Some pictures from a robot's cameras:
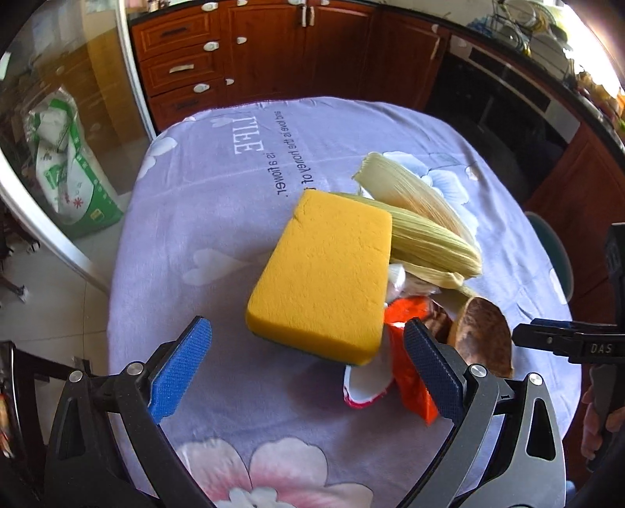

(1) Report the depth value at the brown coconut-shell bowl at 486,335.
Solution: 174 mm
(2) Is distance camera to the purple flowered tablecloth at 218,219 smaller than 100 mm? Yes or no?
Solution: no
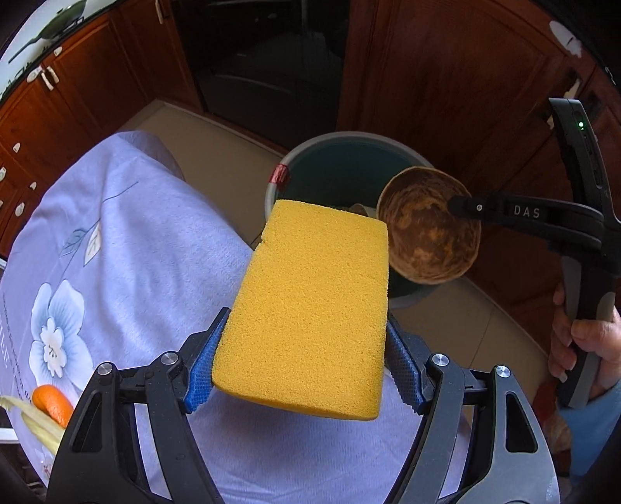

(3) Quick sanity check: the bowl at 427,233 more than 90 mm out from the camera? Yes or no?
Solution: yes
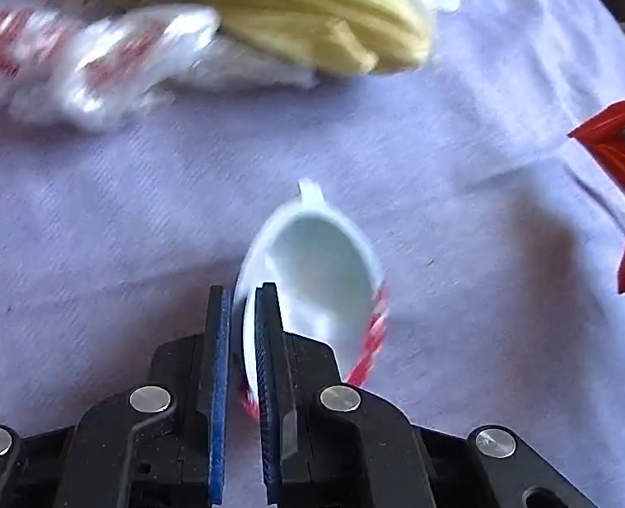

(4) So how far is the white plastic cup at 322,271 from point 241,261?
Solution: 35 mm
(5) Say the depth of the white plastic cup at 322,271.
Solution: 145 mm
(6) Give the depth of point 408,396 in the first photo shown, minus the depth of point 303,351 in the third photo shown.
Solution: 36 mm
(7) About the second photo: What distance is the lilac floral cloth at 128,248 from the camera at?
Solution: 170 mm
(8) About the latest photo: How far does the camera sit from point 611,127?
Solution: 193 mm
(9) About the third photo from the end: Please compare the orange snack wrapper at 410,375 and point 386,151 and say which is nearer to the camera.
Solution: the orange snack wrapper at 410,375
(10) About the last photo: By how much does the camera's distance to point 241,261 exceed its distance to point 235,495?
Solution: 25 mm
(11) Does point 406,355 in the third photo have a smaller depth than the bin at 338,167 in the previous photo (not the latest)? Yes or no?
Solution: yes
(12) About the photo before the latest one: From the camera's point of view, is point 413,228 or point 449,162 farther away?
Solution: point 449,162
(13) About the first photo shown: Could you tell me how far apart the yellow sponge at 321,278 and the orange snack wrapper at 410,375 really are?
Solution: 91 mm
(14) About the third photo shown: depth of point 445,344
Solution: 180 mm
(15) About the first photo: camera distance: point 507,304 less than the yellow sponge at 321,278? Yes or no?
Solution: no
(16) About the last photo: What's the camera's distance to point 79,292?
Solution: 147 mm
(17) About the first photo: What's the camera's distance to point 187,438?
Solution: 125 mm
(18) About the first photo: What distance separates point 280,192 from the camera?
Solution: 250 mm
